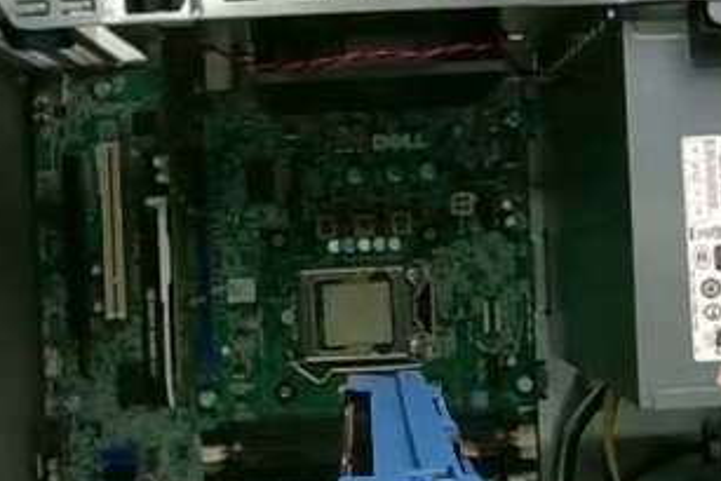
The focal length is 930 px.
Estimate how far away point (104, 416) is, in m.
0.456
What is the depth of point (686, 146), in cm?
31.9
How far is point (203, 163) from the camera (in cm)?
45.3
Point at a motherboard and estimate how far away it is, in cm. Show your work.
Pixel: (250, 249)
Endpoints: (44, 314), (534, 300)
Size in pixels = √((534 - 44)² + (314 - 300)²) = 490 px
Physical size ≈ 24.2 cm
Depth = focal length · physical size / size in pixels = 930 · 24.2 / 490 = 45.9 cm
